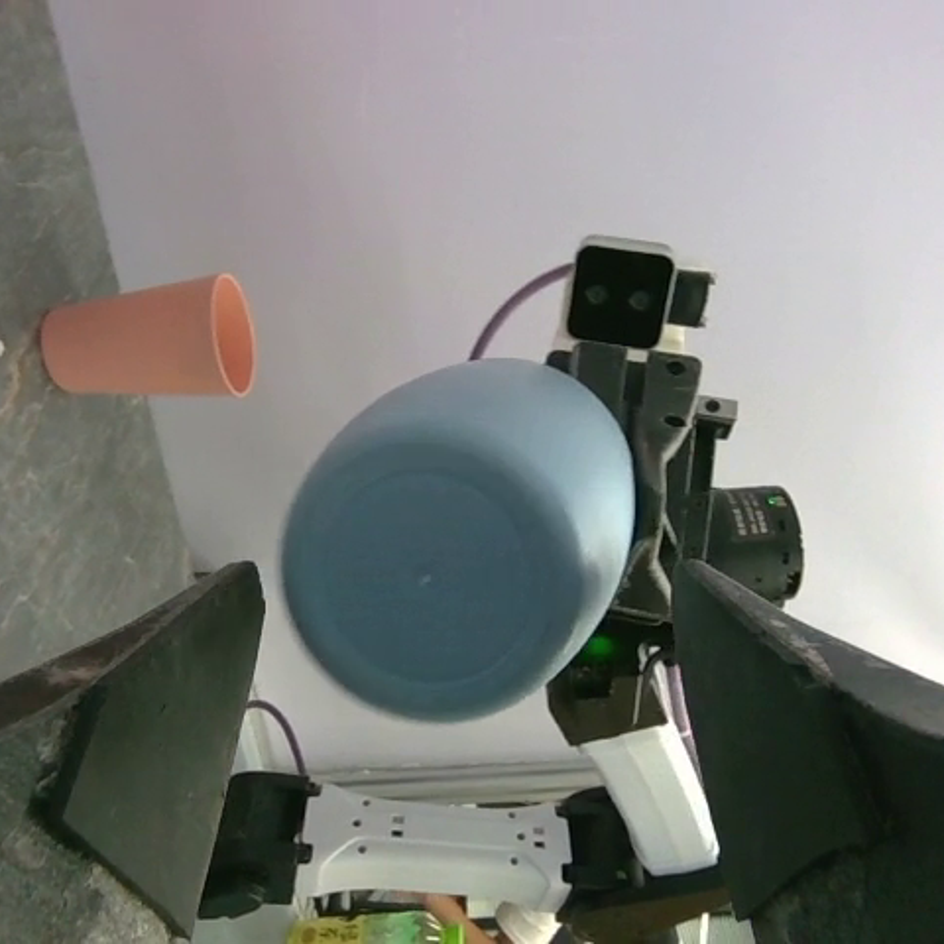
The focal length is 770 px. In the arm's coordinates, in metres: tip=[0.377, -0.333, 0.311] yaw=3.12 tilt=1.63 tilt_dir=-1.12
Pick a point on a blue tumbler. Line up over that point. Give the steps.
Blue tumbler: pixel (459, 531)
Where the gripper would land: (462, 569)
Error right in the picture ≈ -0.018 m
Error up in the picture ≈ -0.018 m, after correcting for the viewing angle (in raw pixels, the point is above the landing spot)
Picture right, in the arm's axes = (cos(yaw), sin(yaw)) = (cos(3.12), sin(3.12)) = (-1.000, 0.022)
Picture up, in the arm's axes = (-sin(yaw), cos(yaw)) = (-0.022, -1.000)
Move = error right · picture right + error up · picture up = -0.018 · (-1.000, 0.022) + (-0.018) · (-0.022, -1.000) = (0.018, 0.018) m
Goal = tip + move = (0.377, -0.333) + (0.018, 0.018) = (0.395, -0.315) m
Distance to move = √(0.018² + 0.018²) = 0.025 m
Lined up before the move (within 0.02 m)? 0.025 ≥ 0.02, so no
